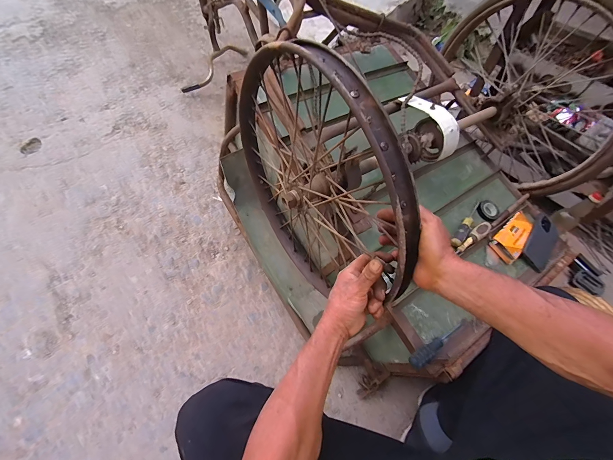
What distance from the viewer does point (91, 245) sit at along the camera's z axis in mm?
1041

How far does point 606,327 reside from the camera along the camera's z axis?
330 millimetres

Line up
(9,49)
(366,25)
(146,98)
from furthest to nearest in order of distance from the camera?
(9,49)
(146,98)
(366,25)

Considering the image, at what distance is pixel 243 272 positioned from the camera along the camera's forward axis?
3.355 ft

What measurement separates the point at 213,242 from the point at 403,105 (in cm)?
76.3

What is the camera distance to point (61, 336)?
2.854 feet

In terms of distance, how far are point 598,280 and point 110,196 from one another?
1.929m

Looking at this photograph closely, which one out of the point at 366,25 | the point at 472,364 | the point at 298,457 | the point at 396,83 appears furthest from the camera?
the point at 396,83

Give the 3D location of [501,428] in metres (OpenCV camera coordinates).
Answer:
(0.350, 0.356, 0.534)

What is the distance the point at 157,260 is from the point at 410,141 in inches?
34.58

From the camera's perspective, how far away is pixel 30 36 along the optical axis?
1817 mm

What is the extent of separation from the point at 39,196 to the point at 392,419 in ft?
4.797

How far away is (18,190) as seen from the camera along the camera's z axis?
45.77 inches

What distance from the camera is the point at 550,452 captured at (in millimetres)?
499

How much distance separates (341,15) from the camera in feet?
2.974

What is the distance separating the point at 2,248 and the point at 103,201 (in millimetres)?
337

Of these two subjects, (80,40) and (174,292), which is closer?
(174,292)

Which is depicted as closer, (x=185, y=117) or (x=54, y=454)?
(x=54, y=454)

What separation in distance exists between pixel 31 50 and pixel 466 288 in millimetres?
2530

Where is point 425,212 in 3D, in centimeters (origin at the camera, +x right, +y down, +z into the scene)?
(16.3, -2.4, 40.9)

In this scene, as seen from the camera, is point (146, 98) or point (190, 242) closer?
point (190, 242)

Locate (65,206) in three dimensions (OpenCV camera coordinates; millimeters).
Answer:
(-911, -87, 1126)

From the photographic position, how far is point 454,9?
2.012 m
